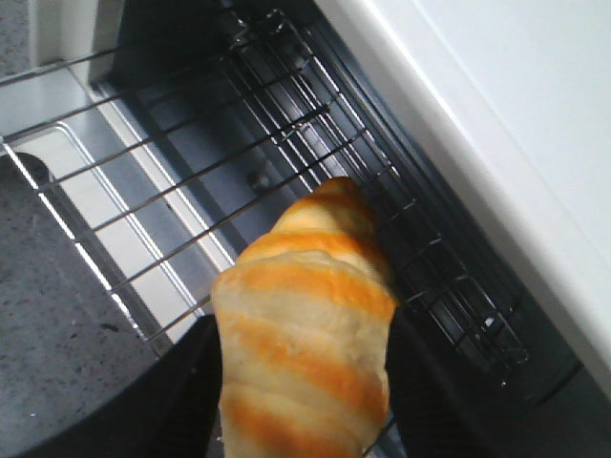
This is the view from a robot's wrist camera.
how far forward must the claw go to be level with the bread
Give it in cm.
4.4 cm
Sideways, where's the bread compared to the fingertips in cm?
left: 0.2 cm
